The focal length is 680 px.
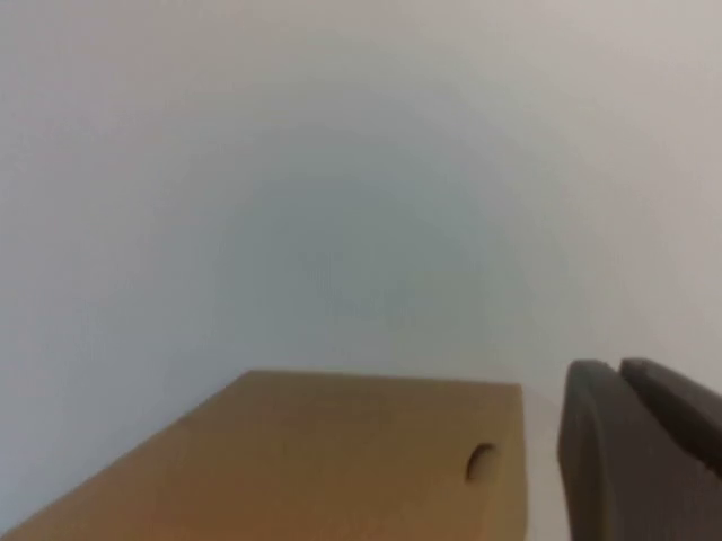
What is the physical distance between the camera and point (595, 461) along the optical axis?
0.093 metres

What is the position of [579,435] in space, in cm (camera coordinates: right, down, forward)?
(3.5, 2.4, 10.6)

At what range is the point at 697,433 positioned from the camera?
91 millimetres

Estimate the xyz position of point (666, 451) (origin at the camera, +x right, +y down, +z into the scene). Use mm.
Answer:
(38, 21, 83)

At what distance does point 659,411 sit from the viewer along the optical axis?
0.316 feet

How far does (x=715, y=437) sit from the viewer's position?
88 mm

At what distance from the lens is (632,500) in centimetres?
7.1

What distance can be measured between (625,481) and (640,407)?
22 millimetres

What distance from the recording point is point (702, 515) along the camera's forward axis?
0.068 meters

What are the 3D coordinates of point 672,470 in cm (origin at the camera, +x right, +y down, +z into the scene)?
(3.7, 2.2, 7.8)

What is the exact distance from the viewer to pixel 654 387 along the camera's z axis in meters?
0.101

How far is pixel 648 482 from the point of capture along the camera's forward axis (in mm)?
75

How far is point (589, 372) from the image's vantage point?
108 mm
